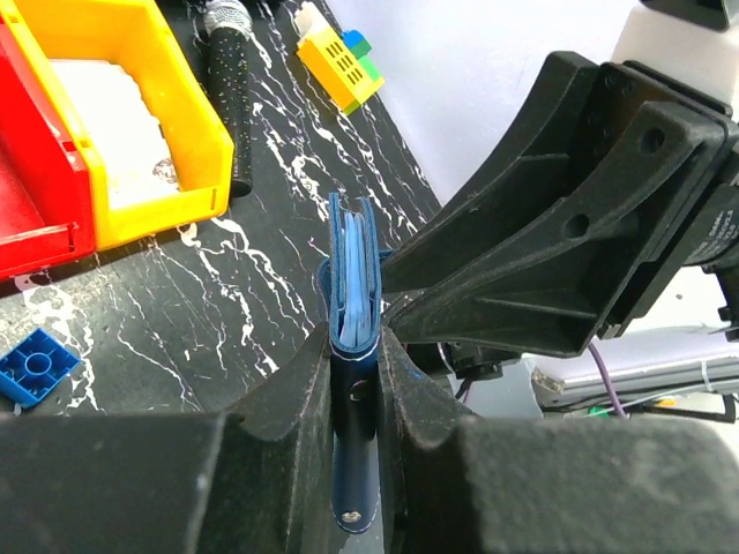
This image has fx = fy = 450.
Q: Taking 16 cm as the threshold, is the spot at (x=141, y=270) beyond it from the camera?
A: Yep.
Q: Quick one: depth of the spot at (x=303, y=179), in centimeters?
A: 54.0 cm.
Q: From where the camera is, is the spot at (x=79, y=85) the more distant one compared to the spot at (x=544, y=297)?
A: Yep.
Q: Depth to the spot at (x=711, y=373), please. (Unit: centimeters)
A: 63.5 cm.
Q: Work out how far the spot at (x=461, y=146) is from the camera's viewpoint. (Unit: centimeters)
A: 70.7 cm.
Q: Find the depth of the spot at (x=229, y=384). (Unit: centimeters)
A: 39.2 cm.
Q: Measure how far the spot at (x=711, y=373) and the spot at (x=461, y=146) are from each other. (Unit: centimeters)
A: 49.0 cm.
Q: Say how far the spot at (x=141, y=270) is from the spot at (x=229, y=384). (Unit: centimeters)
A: 12.1 cm.
